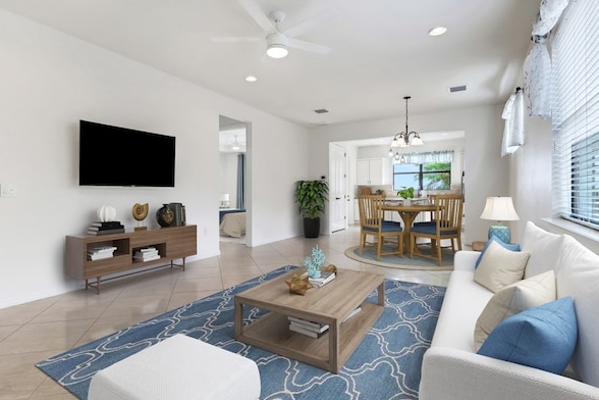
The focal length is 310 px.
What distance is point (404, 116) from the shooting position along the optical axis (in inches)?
257

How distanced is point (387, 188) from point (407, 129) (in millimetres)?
3277

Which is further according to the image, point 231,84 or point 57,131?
point 231,84

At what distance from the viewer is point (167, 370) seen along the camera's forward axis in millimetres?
1140

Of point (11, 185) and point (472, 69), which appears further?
point (472, 69)

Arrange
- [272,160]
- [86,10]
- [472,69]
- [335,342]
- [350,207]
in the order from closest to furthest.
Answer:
1. [335,342]
2. [86,10]
3. [472,69]
4. [272,160]
5. [350,207]

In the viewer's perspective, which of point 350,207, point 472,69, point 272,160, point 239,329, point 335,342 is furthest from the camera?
point 350,207

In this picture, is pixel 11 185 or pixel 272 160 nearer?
pixel 11 185

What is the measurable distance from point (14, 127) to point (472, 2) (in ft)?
13.7

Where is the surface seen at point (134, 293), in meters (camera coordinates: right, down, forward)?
(-1.72, 0.97, 3.18)

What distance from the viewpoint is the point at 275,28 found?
286cm

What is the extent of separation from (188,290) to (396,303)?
6.95ft

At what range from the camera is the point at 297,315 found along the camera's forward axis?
1.84 metres

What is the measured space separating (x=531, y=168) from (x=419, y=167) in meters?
5.87

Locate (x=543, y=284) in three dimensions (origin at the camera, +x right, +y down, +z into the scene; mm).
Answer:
(1034, 358, 1344)

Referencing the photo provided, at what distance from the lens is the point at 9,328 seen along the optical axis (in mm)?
2326

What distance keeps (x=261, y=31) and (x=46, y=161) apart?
2.49 m

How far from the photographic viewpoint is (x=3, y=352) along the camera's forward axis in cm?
196

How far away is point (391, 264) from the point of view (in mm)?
4368

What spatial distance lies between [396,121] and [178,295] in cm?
548

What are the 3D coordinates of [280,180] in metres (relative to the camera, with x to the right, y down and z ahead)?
(-0.41, -0.43, 6.71)

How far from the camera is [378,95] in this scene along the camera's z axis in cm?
514

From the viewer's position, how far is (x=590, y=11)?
1.92m
